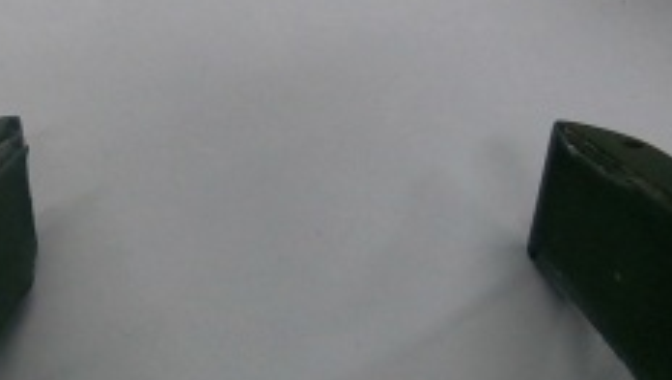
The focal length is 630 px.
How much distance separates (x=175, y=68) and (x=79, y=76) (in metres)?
0.019

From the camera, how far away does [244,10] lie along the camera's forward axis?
0.134m

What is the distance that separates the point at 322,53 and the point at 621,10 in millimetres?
70

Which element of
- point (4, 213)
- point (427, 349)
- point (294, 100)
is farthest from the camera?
point (294, 100)

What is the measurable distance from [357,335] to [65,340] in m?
0.045

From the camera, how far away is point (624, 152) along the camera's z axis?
0.270ft

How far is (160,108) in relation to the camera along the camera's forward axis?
11.7 cm

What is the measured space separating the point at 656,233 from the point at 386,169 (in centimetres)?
5.1

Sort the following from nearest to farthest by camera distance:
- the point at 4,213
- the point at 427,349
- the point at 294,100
1. the point at 4,213
2. the point at 427,349
3. the point at 294,100

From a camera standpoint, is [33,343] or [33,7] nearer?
[33,343]

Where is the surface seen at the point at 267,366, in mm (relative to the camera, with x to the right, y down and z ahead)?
(-10, 26, 94)

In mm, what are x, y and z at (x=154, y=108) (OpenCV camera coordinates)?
(-35, -16, 116)

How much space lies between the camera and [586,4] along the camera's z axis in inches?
5.87

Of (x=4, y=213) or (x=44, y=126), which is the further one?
(x=44, y=126)

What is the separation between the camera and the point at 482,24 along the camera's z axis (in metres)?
0.141

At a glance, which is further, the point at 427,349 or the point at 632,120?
the point at 632,120

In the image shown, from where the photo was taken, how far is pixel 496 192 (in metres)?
0.118

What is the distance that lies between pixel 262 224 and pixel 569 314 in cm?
5.1

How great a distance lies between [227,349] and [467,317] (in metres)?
0.038

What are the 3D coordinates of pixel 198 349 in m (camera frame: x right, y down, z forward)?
(-0.021, 0.024, 0.094)

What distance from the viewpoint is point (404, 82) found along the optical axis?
12.9 centimetres

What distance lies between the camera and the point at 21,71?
116mm

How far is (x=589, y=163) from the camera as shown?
0.082 meters
